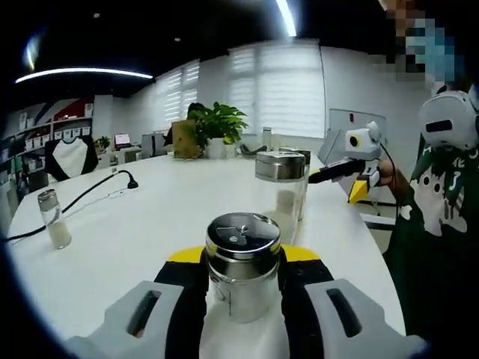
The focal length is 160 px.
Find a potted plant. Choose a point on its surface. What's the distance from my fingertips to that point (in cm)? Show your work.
Where the fingertips would meet: pixel (241, 238), depth ≈ 12.4 cm
Potted plant: pixel (220, 123), depth ≈ 90.5 cm
Forward = object depth - fingertip depth = 90.5 - 12.4 = 78.1 cm
Right of the fingertips ≈ -14.5 cm
Down from the fingertips ≈ -37.6 cm
Straight-line distance = √(forward² + right² + down²) = √(78.1² + (-14.5)² + (-37.6)²) = 87.9 cm
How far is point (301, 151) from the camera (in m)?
0.23
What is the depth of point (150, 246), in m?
0.17
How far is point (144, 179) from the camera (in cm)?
47.8
